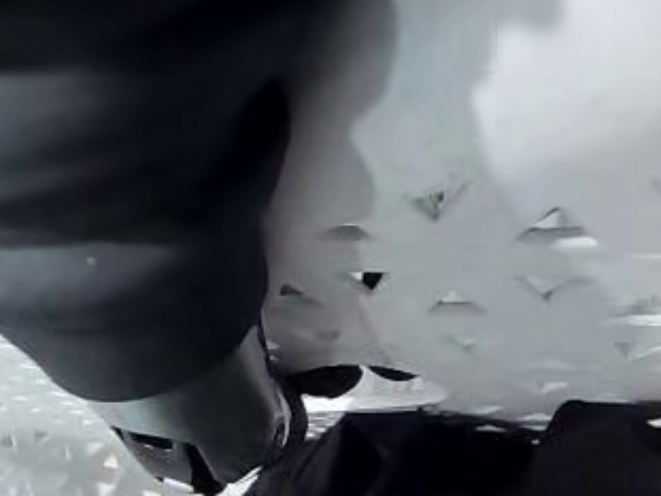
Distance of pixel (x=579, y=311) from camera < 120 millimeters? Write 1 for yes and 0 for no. 1
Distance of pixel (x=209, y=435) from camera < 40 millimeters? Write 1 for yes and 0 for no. 0
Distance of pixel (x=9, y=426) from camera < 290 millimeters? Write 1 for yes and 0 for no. 1
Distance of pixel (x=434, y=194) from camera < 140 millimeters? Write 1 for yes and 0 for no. 1
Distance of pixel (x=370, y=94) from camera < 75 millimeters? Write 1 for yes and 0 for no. 1
